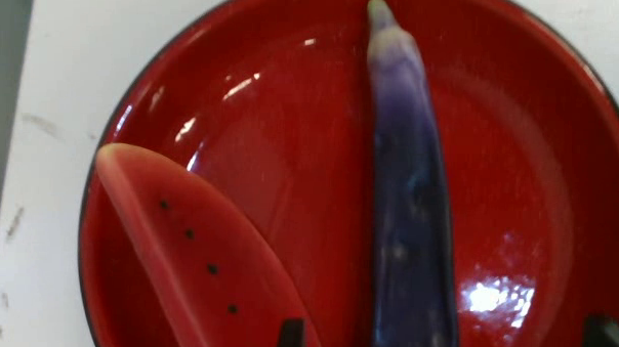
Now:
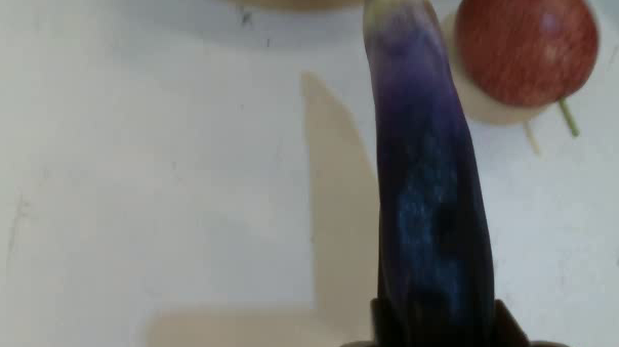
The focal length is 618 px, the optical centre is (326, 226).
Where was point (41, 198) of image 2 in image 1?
out of view
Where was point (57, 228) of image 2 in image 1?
out of view
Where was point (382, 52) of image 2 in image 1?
moved
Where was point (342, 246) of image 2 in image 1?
out of view
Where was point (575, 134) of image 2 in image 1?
out of view
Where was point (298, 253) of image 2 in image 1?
out of view
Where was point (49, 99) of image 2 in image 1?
out of view
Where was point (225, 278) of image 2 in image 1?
out of view
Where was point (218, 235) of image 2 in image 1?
out of view
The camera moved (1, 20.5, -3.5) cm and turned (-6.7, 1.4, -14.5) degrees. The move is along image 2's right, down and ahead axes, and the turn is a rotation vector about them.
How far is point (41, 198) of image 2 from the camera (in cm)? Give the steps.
In image 1: out of view, so can't triangulate
Estimated depth ≈ 31.5 cm
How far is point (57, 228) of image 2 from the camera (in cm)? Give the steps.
In image 1: out of view, so can't triangulate
Estimated depth ≈ 31.3 cm
